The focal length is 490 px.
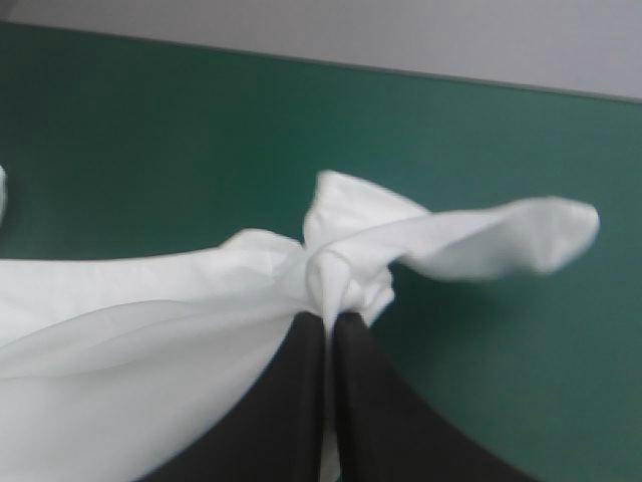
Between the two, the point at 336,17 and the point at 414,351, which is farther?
the point at 336,17

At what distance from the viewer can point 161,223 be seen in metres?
0.386

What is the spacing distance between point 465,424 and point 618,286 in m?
0.128

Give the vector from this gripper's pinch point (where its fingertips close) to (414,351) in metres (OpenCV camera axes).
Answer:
(0.060, 0.055, 0.199)

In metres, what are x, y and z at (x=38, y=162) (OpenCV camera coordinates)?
(-0.240, -0.047, 0.426)

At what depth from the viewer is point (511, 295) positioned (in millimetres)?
322

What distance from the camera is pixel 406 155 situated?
367 millimetres

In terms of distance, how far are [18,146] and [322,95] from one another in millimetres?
269

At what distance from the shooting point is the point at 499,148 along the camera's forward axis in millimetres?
355

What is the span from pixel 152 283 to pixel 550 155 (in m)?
0.284

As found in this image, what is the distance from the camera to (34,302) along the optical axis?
0.322 meters

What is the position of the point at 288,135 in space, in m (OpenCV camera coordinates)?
(-0.025, -0.065, 0.391)

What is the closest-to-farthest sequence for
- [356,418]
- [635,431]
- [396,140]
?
[356,418], [635,431], [396,140]

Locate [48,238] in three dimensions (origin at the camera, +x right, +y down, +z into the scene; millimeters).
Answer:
(-216, 17, 399)

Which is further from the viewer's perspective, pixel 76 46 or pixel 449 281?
pixel 76 46

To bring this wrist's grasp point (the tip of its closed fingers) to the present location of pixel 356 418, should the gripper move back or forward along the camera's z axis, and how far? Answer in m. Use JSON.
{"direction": "back", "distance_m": 0.047}

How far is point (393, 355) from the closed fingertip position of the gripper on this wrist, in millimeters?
213

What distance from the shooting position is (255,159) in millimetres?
390

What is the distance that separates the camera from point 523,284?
0.323 m

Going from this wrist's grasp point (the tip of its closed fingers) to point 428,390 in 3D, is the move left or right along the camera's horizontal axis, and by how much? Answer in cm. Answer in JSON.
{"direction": "right", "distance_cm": 6.7}

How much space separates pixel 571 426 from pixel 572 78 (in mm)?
236

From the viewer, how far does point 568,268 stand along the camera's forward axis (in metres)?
0.321

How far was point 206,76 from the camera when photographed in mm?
425

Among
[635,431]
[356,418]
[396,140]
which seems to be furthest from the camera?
[396,140]

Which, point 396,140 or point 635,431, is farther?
point 396,140

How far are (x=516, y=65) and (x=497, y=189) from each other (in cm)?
10.1

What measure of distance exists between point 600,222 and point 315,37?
0.850ft
